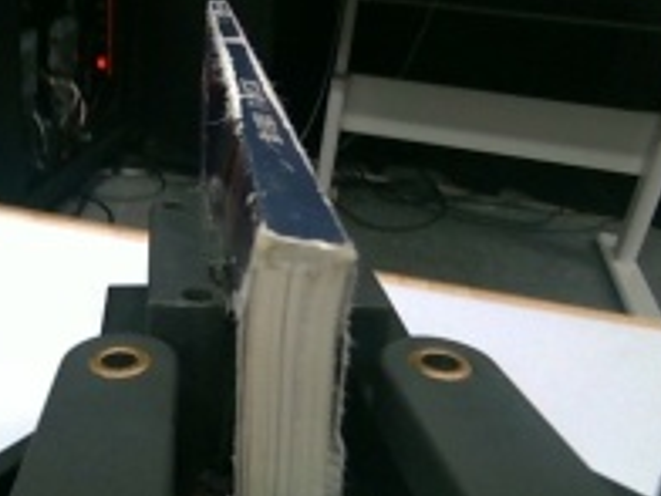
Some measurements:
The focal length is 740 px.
Input: Is the distance from the camera to the spot at pixel (450, 200) greater than the distance to the spot at pixel (8, 153)?
Output: Yes.
Input: If I drew a straight line from the spot at pixel (450, 200) to the spot at pixel (271, 59), how long would it be?
Output: 72 centimetres.
Input: hey which is further back, the spot at pixel (652, 447) or the spot at pixel (284, 362)
Output: The spot at pixel (652, 447).
Input: Estimate the camera's range to the spot at pixel (193, 25).
Output: 171 centimetres.
Input: How much is the distance from the spot at pixel (193, 25) to the spot at pixel (8, 153)?
Output: 54 centimetres.
